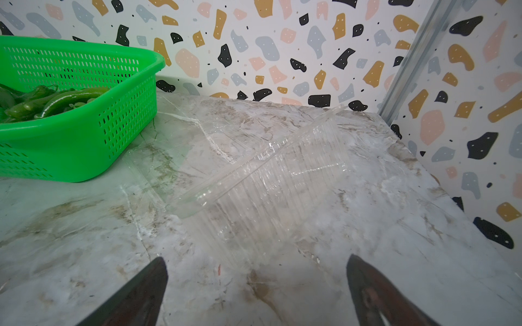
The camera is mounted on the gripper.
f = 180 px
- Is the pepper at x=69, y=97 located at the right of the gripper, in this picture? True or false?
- false
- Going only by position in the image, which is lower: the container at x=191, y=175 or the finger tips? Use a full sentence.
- The finger tips are lower in the image.
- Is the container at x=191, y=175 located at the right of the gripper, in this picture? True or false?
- false
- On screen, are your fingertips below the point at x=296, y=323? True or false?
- False.
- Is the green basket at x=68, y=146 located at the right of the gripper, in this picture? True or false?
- false
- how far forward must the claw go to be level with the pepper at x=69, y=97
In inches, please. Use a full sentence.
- The along-axis distance from the fingertips to the pepper at x=69, y=97 works out to 9 in.
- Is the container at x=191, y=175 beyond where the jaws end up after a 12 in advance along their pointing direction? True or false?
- false
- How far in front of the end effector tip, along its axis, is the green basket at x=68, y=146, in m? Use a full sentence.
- In the gripper's forward direction, the gap from the tips to the green basket at x=68, y=146 measures 0.12 m.
